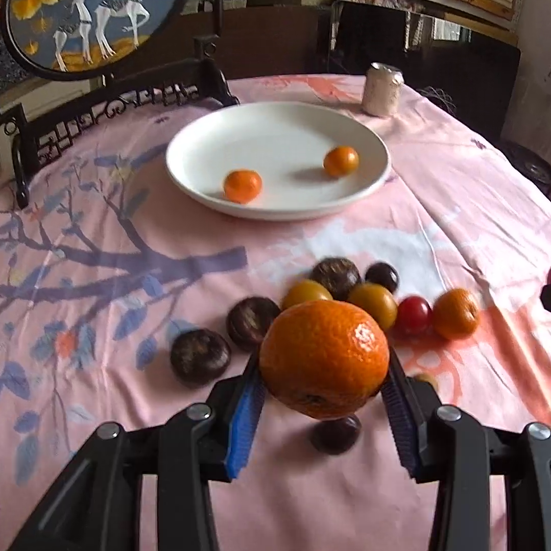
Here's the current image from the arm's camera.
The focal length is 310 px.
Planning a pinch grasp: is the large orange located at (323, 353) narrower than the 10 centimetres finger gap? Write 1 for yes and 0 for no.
1
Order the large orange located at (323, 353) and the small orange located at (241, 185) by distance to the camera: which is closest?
large orange
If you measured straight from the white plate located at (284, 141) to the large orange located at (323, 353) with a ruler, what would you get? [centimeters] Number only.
36.4
